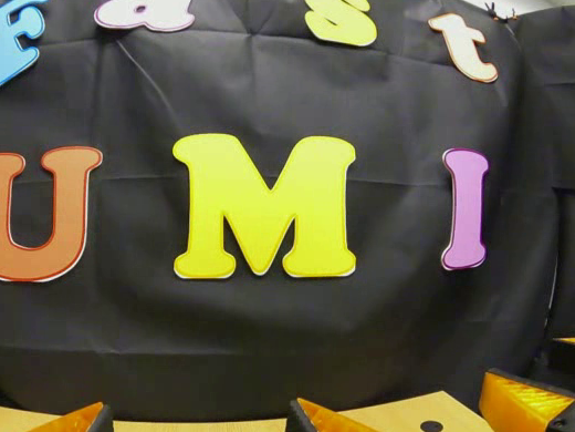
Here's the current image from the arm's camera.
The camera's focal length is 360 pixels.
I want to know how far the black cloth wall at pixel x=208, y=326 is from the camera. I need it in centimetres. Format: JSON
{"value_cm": 57.6}
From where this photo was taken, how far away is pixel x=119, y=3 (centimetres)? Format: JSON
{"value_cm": 59.9}
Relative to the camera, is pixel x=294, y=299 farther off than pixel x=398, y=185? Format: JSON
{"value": false}
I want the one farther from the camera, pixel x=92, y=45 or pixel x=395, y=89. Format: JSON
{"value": "pixel x=395, y=89"}
